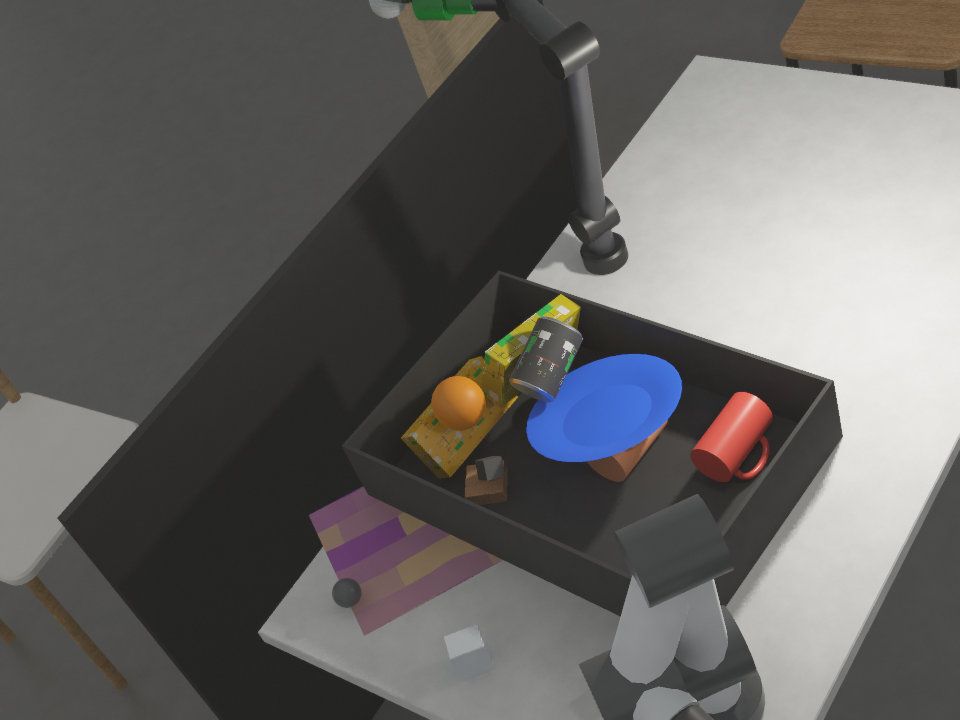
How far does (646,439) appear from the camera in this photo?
208.1cm

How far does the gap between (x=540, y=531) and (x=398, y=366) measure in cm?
80.5

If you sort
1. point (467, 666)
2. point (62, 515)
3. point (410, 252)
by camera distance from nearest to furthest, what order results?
point (467, 666) < point (62, 515) < point (410, 252)

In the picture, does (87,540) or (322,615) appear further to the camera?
(87,540)

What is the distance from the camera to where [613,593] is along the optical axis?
1.900 meters

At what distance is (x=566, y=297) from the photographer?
7.320ft

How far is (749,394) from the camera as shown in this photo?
201.9 centimetres

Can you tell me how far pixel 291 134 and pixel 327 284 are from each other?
2.160 m

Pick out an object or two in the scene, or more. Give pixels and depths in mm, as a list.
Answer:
- can [546,359]: 2094 mm
- cube [489,468]: 2105 mm

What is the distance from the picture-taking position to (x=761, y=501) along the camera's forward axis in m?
1.895

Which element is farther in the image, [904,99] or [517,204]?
[517,204]

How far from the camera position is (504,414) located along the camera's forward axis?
2256mm

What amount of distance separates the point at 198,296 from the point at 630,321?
2275mm

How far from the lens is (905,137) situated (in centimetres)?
243.9

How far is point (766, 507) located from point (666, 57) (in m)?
2.671

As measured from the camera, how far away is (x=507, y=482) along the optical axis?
215.8 centimetres

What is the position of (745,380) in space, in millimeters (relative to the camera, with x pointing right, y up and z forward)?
(386, -30, 2085)

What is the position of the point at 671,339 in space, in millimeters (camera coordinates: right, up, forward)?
(284, 30, 2130)
